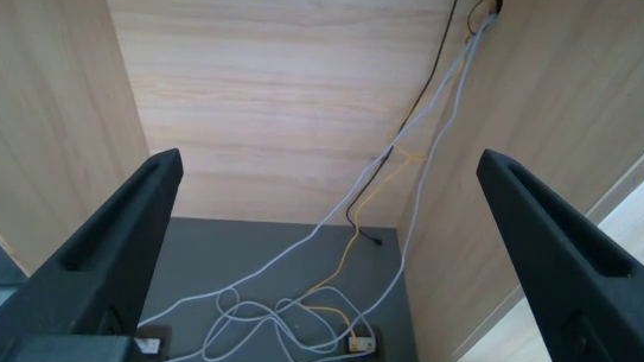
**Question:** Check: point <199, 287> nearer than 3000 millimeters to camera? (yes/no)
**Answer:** Yes

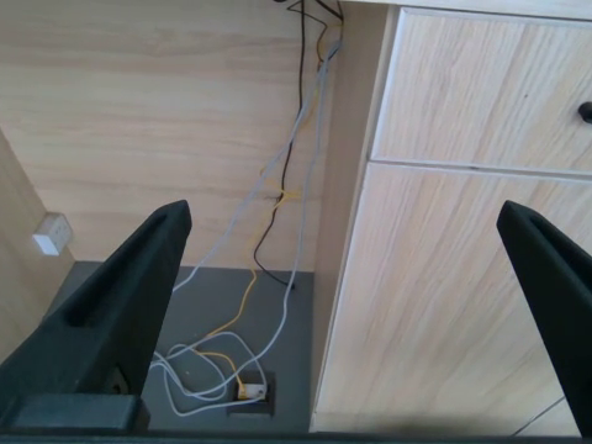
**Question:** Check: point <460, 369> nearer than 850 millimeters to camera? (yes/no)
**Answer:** Yes

